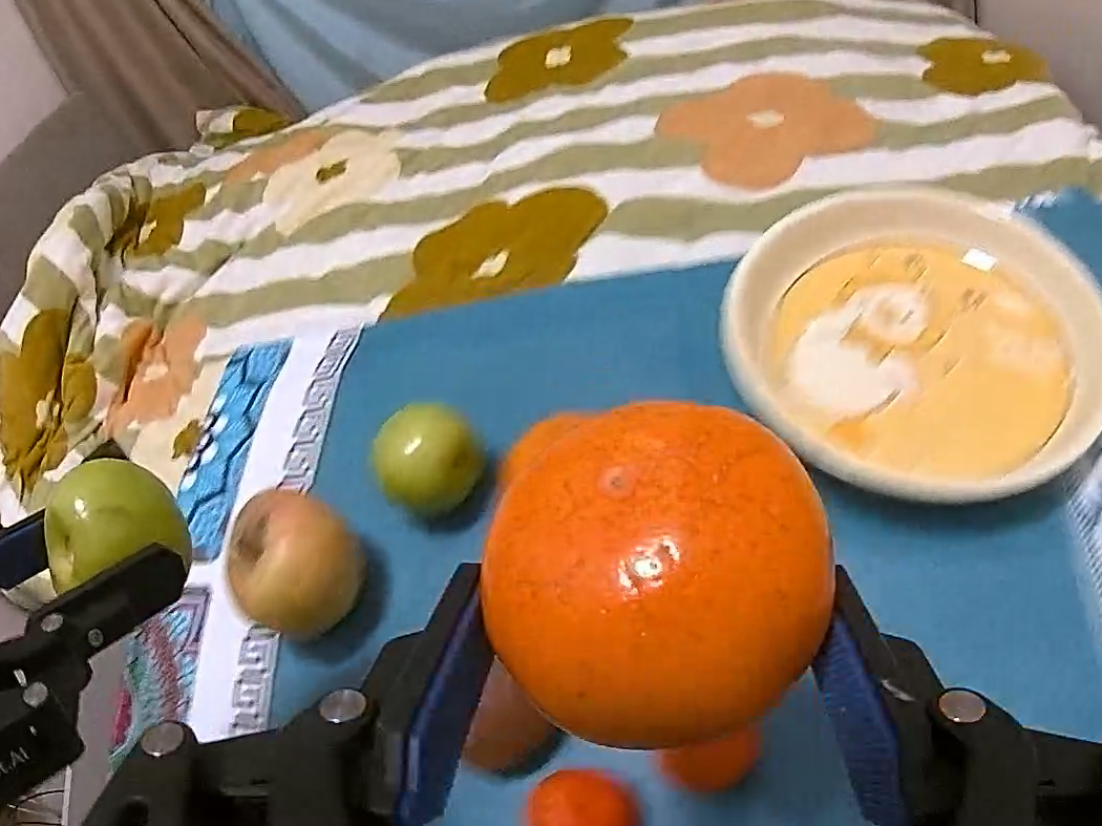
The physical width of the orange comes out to 5 cm.
